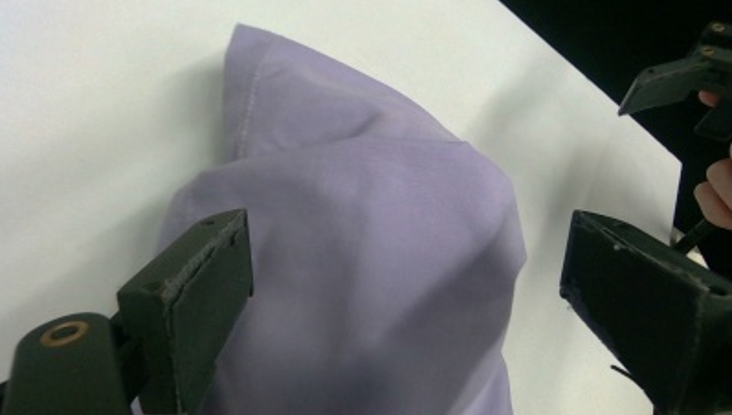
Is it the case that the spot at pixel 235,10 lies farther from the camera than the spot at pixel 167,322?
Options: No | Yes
Yes
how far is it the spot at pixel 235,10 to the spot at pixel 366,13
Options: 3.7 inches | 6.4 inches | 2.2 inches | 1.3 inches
3.7 inches
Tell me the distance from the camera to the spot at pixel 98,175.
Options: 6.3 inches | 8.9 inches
6.3 inches
